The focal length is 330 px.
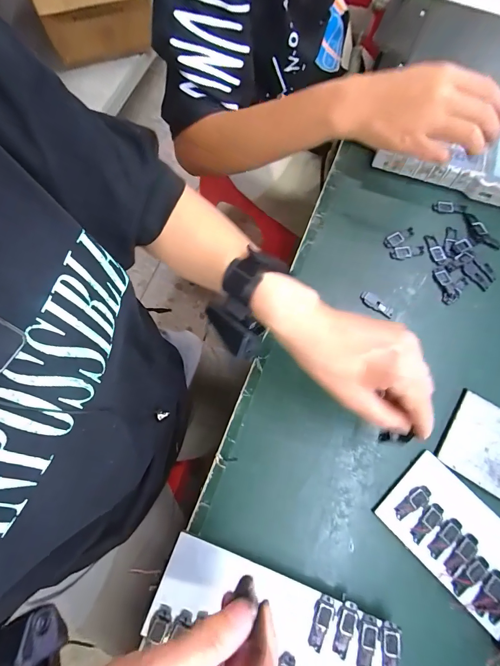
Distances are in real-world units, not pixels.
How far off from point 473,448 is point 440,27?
461 millimetres

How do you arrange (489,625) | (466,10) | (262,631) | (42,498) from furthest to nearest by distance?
(466,10), (489,625), (42,498), (262,631)

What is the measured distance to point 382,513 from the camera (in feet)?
1.02

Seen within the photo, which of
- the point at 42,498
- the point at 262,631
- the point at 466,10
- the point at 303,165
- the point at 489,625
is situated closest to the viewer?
the point at 262,631

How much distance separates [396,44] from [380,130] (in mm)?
192

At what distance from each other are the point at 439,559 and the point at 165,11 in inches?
24.75

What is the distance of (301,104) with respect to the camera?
0.36m

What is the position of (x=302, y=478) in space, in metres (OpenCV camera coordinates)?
(0.051, 0.142, 0.321)

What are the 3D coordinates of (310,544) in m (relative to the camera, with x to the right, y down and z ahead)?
(0.056, 0.195, 0.303)

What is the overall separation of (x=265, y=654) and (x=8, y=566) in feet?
0.52

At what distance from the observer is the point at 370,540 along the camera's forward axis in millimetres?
308

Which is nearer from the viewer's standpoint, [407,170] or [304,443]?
[304,443]

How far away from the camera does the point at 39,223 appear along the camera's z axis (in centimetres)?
19.5

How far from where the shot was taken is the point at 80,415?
22.3 centimetres

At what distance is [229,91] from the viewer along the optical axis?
0.43 meters

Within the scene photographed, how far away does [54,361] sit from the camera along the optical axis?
0.20 m

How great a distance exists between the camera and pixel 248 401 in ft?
1.14

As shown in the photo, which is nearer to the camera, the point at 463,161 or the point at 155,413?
the point at 155,413

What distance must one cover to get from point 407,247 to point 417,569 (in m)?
0.33

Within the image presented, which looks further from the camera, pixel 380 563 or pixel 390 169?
pixel 390 169

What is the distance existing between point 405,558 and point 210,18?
599 millimetres

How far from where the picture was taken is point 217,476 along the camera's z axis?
1.064ft

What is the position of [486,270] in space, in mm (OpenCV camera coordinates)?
(275, -73, 383)
